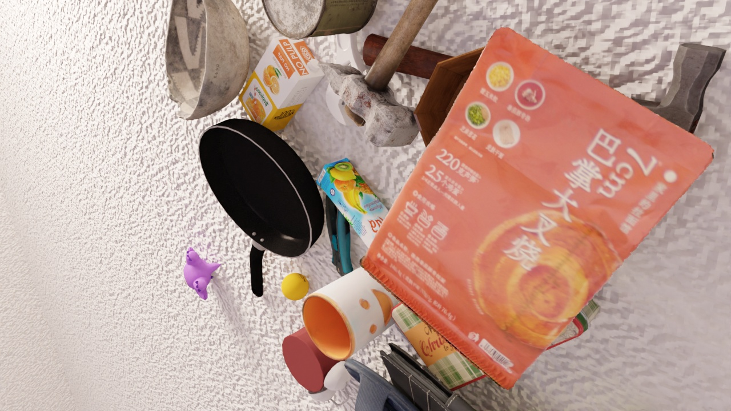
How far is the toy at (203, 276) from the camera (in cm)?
95.9
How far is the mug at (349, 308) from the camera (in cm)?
61.7
